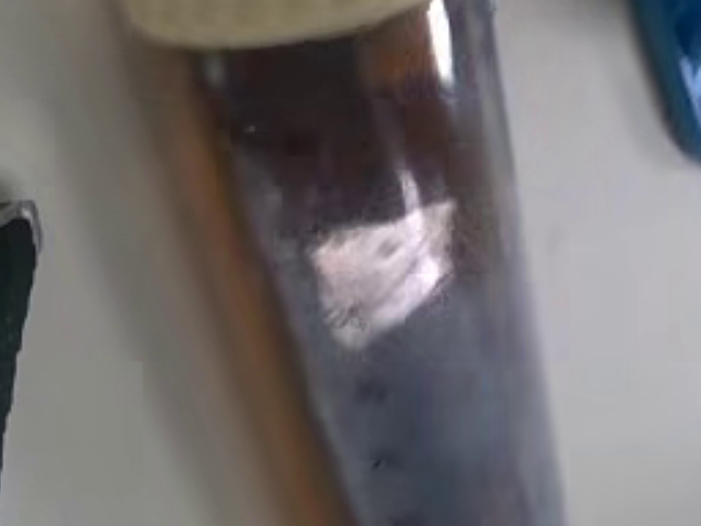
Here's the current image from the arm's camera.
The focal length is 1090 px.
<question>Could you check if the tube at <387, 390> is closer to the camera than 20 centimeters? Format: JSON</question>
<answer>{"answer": true}</answer>
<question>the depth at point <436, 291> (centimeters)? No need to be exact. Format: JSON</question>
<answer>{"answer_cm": 11}</answer>
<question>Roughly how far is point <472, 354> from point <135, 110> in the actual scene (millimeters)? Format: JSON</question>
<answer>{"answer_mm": 43}</answer>
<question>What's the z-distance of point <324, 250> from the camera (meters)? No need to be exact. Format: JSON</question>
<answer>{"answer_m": 0.10}</answer>
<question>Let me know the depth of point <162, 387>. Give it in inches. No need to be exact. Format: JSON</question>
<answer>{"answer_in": 5}</answer>
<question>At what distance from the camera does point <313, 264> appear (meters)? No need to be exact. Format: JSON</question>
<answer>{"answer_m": 0.10}</answer>
